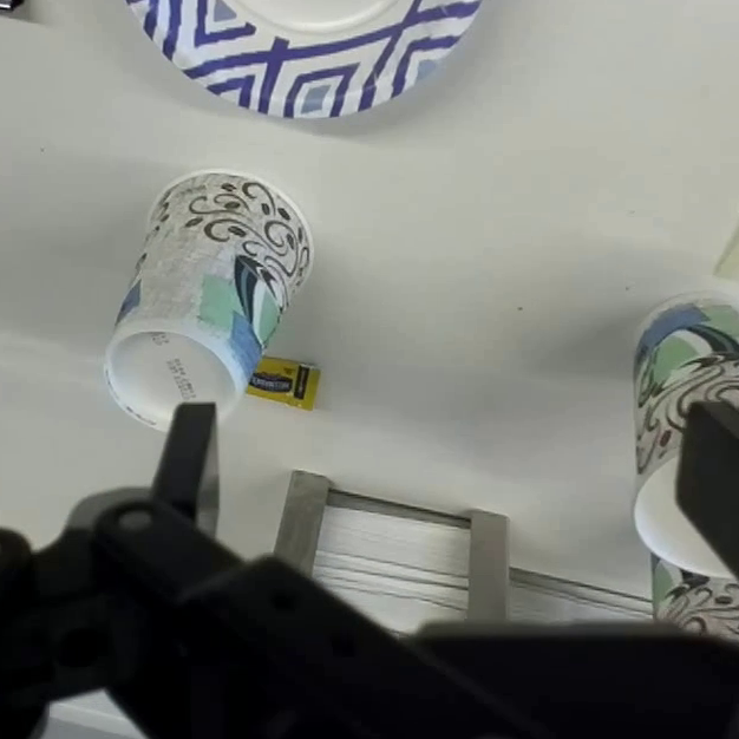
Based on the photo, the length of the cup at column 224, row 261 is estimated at 5.1 inches.
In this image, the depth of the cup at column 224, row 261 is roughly 14.9 inches.
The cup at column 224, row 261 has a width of 2.7 inches.
